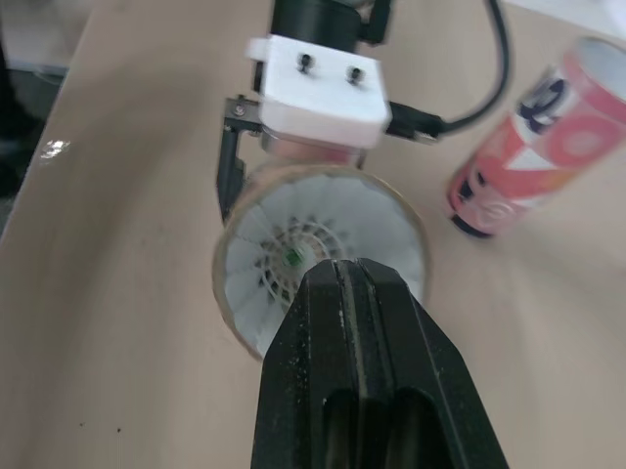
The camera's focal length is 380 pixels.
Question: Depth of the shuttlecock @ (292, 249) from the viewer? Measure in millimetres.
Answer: ~132 mm

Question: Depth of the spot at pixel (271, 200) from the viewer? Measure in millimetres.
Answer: ~111 mm

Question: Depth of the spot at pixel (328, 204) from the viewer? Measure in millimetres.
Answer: ~123 mm

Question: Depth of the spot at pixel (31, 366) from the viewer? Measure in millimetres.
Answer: ~193 mm

